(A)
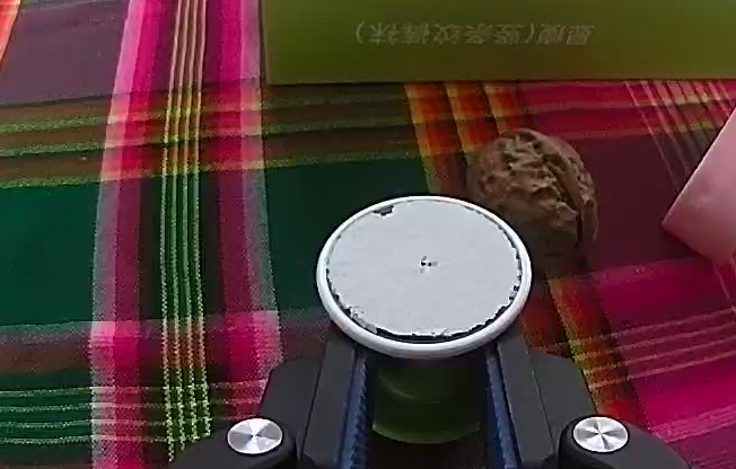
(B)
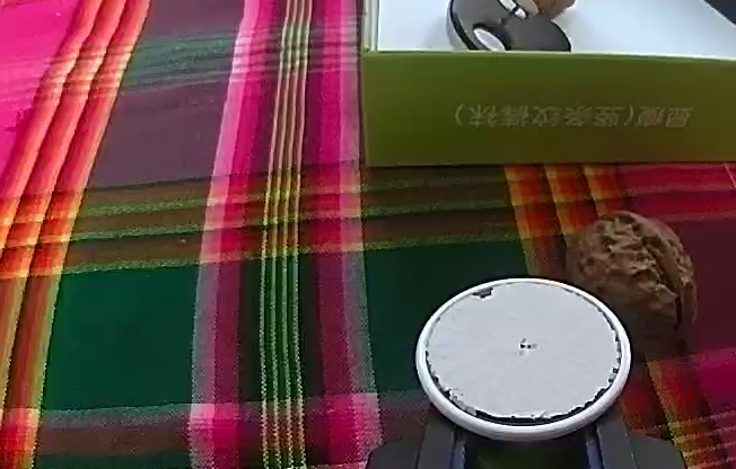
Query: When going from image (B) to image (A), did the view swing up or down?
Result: down
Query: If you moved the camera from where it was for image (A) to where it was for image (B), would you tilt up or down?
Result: up
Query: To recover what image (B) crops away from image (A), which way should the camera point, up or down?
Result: down
